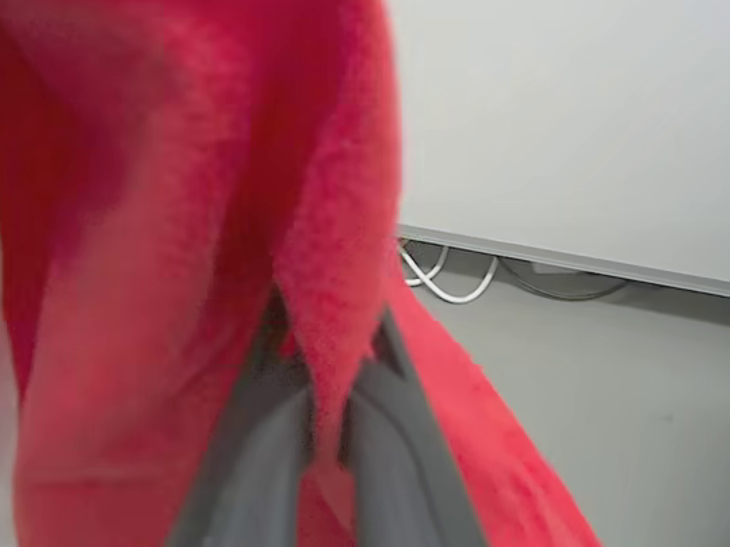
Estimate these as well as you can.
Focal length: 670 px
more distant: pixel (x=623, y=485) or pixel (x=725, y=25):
Pixel (x=623, y=485)
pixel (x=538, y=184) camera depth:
68.6 cm
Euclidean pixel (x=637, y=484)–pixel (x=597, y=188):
28.1 cm
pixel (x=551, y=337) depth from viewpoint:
74.9 cm
